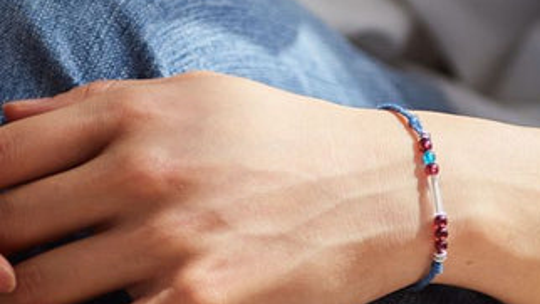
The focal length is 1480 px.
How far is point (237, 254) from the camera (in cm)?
45.3
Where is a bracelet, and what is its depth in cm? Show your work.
Position in the image: (435, 195)
Endpoints: (415, 115), (440, 272)
Span in the image = sqrt((440 - 415)**2 + (272 - 115)**2) = 159 px
True span ~ 5.0 cm
Depth = focal length * true span / span in the image = 1480 * 5.0 / 159 = 46.5 cm
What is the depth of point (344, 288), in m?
0.455
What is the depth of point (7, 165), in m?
0.456
